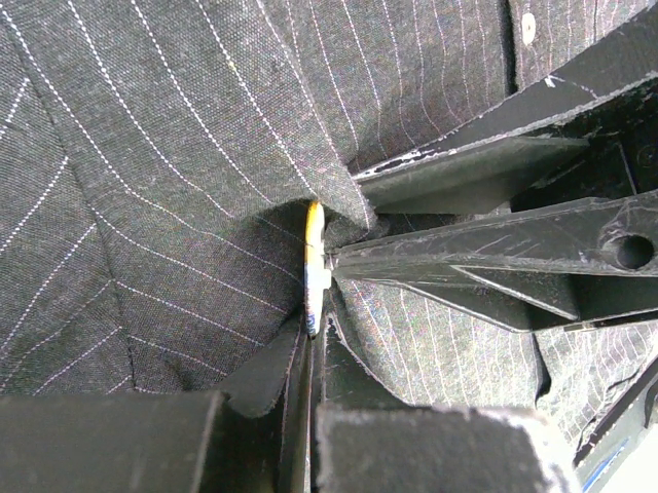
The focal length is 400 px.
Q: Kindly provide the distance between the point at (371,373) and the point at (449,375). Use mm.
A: Approximately 151 millimeters
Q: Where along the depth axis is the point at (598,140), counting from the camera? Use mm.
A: Approximately 111 millimeters
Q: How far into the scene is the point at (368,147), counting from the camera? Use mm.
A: Approximately 141 millimeters
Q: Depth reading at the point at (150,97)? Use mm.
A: Approximately 86 millimeters
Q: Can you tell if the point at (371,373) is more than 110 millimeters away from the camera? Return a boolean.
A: False
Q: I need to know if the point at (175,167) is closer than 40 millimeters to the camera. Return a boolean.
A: False
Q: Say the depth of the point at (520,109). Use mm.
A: Approximately 109 millimeters
